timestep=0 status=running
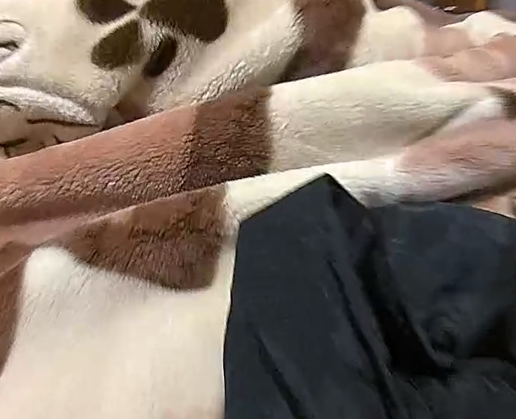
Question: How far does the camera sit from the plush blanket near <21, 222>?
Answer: 30.6cm

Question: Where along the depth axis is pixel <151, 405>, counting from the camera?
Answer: 21.8cm

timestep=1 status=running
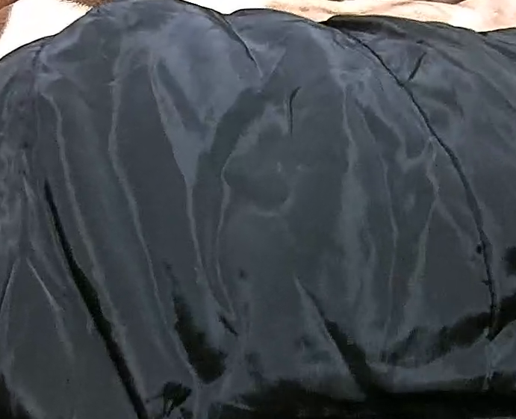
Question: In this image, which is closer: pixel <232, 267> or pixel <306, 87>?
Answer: pixel <232, 267>

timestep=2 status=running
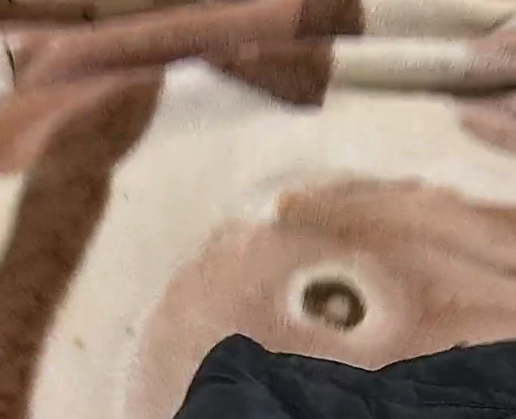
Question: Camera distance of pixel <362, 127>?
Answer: 33.3cm

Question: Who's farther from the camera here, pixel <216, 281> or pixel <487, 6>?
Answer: pixel <487, 6>

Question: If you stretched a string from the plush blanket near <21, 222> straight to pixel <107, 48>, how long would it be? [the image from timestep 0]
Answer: 14.7cm

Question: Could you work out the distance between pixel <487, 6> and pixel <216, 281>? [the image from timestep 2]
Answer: 38.5cm

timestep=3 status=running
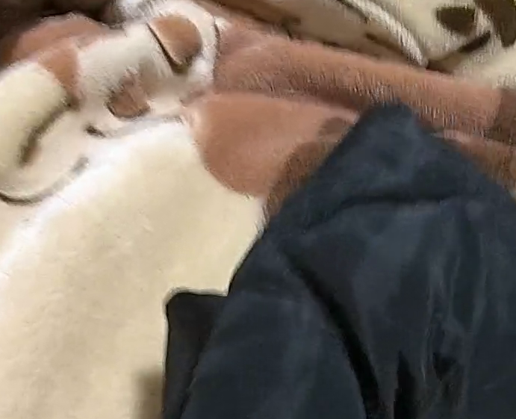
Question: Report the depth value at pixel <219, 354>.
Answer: 10.9cm

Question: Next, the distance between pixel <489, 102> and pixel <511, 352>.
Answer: 32.2cm

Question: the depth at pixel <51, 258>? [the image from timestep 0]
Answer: 26.1cm

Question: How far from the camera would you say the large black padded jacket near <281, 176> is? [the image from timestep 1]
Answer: 12.2cm

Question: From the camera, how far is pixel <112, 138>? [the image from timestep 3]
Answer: 26.2cm

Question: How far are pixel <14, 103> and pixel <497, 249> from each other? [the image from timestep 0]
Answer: 35.8cm

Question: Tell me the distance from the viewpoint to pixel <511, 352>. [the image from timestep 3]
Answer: 13.6cm

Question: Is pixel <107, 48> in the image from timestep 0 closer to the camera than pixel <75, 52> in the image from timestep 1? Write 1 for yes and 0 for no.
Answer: 0

